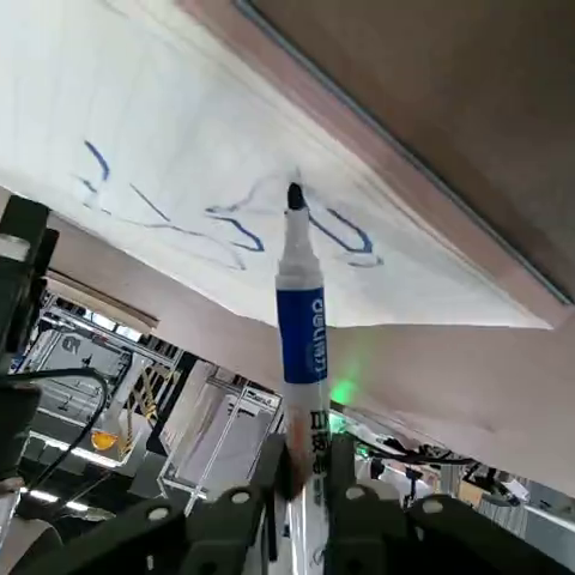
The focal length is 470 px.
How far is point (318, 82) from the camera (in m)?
0.099
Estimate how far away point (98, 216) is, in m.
0.247
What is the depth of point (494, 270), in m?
0.132
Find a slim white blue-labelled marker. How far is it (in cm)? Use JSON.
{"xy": [301, 278], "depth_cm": 12.1}
